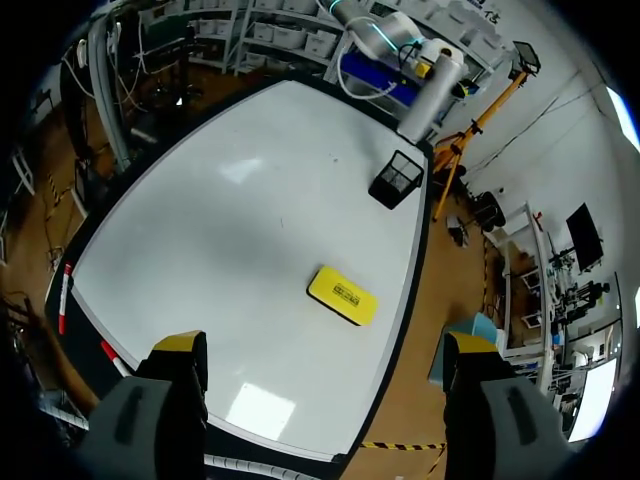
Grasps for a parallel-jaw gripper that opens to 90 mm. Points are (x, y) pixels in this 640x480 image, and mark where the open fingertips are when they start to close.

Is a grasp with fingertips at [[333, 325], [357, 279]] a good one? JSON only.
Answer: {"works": true}

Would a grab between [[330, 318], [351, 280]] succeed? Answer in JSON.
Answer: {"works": true}

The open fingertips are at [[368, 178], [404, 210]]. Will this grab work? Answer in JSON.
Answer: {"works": false, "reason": "misses"}

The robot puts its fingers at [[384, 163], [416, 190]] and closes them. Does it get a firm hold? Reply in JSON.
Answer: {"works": true}

